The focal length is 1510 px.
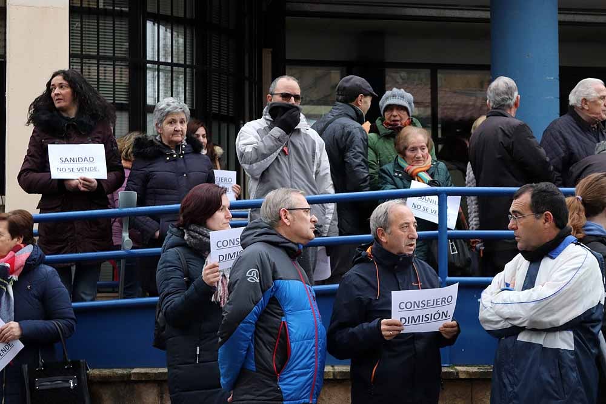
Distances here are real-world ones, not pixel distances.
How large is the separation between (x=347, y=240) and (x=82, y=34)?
677cm

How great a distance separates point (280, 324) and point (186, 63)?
10114 mm

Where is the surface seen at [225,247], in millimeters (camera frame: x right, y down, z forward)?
(-411, 242, 8022)

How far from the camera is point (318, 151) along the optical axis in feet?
34.0

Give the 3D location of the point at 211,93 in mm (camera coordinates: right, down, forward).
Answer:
(-1065, -1258, 17468)

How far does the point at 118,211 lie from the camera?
10.3 metres

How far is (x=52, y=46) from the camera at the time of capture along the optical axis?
46.6 feet

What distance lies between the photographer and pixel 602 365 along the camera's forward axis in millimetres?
7751

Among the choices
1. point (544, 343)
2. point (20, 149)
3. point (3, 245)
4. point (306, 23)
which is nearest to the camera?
point (544, 343)

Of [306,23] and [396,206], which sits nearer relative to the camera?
[396,206]

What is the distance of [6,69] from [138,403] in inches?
196

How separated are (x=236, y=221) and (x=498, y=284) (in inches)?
154

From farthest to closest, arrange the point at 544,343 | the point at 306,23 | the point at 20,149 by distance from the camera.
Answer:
the point at 306,23 > the point at 20,149 > the point at 544,343

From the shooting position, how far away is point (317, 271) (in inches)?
418

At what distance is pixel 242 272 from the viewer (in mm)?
7282

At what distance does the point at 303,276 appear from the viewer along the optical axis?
7.63m

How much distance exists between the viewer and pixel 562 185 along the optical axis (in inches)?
440

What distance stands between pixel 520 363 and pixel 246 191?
453 inches

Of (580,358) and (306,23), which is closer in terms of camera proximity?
(580,358)

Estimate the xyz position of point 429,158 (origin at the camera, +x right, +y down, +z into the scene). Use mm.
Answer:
(932, -322, 11108)

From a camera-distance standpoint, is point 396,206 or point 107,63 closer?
point 396,206

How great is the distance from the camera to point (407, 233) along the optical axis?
8011mm

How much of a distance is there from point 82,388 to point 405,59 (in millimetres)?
12497
